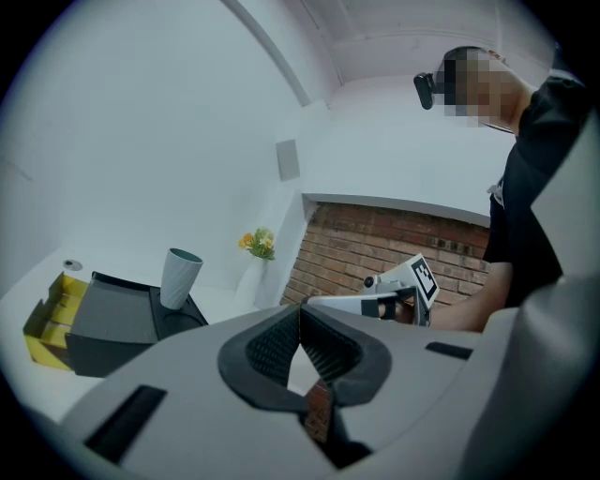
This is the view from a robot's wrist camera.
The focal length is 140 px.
more distant: the spot at pixel column 212, row 218 or the cup at column 180, row 277 ... the spot at pixel column 212, row 218
the spot at pixel column 242, row 198 depth from viewpoint ... 66 cm
the cup at column 180, row 277 ↔ the spot at pixel column 291, row 113 distance ... 106 cm
the spot at pixel column 240, row 171 depth (from camera) ... 62 cm
the spot at pixel column 242, row 198–the spot at pixel column 351, row 263 distance ... 63 cm
